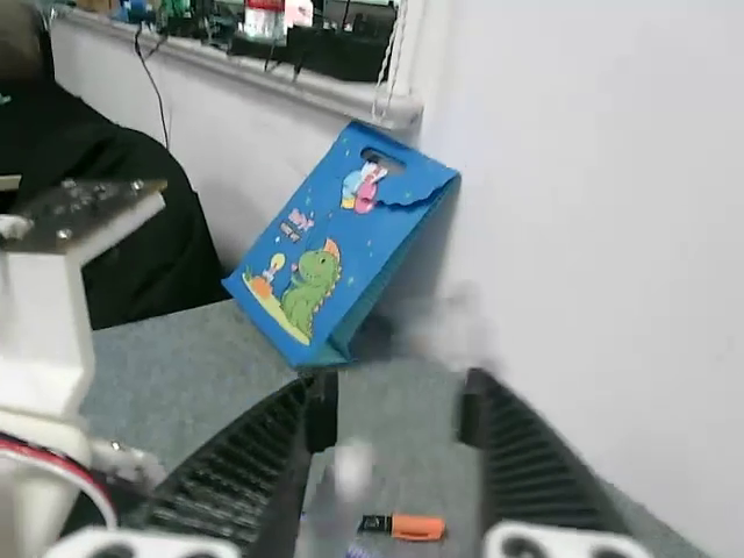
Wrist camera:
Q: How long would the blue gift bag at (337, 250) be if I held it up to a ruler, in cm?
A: 27.9
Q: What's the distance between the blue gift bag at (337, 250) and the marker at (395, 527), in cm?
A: 30.3
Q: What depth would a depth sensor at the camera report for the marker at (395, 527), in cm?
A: 40.3
